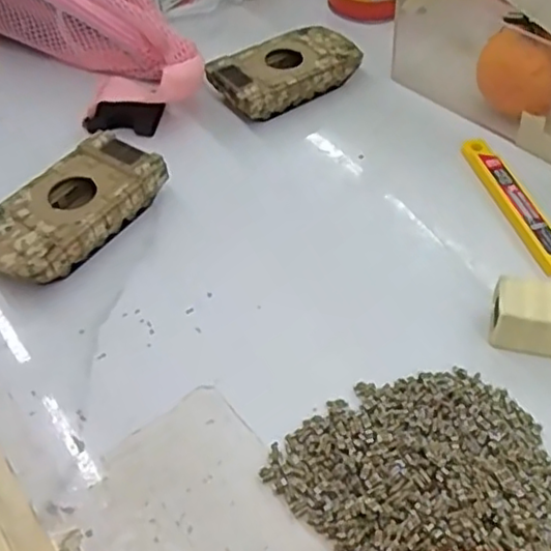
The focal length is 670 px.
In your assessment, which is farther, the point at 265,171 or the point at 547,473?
the point at 265,171

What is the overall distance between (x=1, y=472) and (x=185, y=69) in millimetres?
251

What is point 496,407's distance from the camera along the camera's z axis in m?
0.288

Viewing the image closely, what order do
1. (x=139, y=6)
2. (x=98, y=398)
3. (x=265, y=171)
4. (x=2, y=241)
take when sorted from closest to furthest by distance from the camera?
(x=98, y=398) < (x=2, y=241) < (x=265, y=171) < (x=139, y=6)

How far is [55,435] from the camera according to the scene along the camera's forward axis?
0.963 ft

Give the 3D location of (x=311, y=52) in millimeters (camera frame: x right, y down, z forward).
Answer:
(23, -145, 429)

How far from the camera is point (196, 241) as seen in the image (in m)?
0.361

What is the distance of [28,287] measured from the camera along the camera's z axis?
34.8cm

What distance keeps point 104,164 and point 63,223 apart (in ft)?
0.156

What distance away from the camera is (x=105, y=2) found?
1.372 feet

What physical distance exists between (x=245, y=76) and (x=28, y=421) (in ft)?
0.771

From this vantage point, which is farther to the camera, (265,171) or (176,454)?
(265,171)

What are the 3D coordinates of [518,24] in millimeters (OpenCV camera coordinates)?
(141, -145, 375)

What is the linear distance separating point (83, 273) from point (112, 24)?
0.567 feet

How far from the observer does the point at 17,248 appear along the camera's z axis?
333mm

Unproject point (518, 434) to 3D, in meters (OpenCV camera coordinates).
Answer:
(0.102, 0.067, 0.280)

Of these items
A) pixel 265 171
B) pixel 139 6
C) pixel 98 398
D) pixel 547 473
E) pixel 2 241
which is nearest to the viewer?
pixel 547 473

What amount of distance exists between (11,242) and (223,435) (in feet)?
0.473

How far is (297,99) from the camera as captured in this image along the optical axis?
0.425m

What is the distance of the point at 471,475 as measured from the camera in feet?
0.875

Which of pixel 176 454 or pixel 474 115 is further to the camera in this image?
pixel 474 115

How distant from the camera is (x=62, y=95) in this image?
18.46 inches

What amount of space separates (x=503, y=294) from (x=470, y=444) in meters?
0.069
